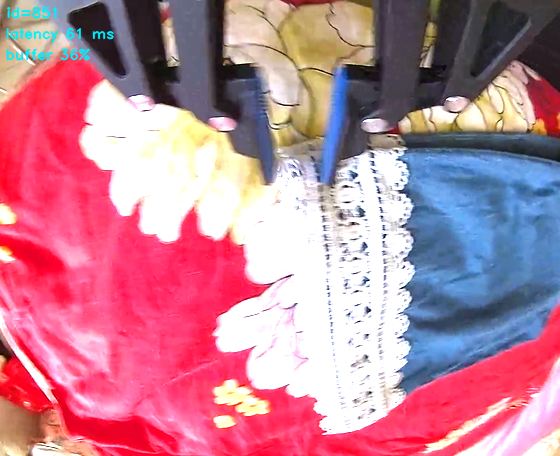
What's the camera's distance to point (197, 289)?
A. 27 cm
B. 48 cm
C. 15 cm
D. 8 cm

C

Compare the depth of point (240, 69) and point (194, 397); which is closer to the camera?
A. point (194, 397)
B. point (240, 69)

B

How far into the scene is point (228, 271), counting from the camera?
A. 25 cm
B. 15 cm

B

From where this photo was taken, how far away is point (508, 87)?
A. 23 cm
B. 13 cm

B

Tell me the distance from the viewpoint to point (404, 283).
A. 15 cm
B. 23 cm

A

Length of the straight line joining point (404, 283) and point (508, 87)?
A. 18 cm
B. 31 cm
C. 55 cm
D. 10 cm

A

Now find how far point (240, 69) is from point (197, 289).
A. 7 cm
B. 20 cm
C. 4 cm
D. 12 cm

D

